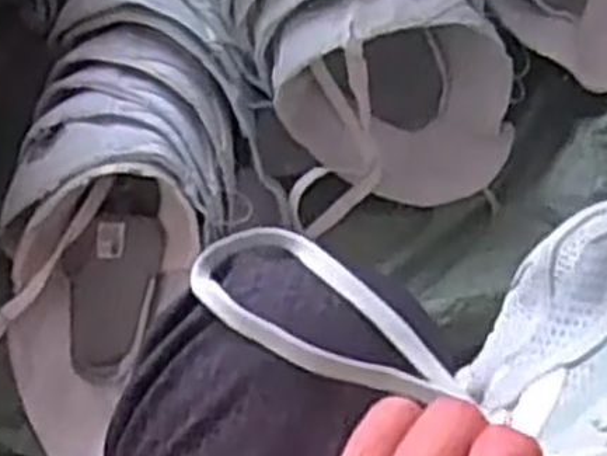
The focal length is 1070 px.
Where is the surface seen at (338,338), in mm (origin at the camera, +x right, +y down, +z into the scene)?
(12, 38, 367)

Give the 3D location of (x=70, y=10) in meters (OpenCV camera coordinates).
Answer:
(-0.183, -0.171, 0.842)

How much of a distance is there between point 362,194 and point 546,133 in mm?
162

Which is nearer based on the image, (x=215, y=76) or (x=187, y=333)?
(x=187, y=333)

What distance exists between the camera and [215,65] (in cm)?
81.0

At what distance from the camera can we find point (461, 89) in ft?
2.750

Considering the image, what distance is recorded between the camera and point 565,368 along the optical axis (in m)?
0.380

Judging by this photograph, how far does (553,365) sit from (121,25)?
1.771 ft

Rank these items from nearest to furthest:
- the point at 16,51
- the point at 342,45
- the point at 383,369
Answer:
1. the point at 383,369
2. the point at 342,45
3. the point at 16,51

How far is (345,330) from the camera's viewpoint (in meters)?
0.371

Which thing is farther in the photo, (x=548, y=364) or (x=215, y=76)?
(x=215, y=76)

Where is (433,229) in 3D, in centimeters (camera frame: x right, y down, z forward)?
(10.4, 0.1, 84.9)

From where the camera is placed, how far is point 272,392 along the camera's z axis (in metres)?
0.361

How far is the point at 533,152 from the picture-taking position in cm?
86.8

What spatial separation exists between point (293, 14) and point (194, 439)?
0.446 meters

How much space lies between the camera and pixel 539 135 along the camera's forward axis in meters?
0.870

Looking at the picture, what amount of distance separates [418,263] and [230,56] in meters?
0.216

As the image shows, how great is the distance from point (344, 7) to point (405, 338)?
0.409 meters

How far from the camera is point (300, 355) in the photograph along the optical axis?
36.0 centimetres

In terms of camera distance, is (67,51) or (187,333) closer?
(187,333)

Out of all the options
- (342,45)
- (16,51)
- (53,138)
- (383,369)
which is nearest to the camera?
(383,369)

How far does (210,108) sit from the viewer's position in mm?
819

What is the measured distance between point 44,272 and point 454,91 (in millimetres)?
347
